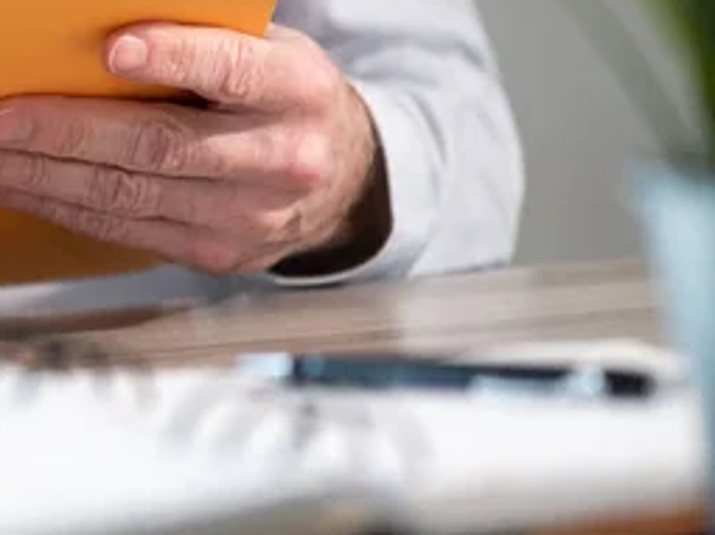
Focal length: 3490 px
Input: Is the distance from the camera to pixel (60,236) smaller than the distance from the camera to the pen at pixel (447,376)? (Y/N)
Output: N.
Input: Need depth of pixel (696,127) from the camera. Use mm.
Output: About 848 millimetres.
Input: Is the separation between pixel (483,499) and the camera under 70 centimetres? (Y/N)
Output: N.
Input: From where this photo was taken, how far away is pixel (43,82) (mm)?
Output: About 1289 millimetres.
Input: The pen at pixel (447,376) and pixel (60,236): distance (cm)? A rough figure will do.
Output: About 40 centimetres.
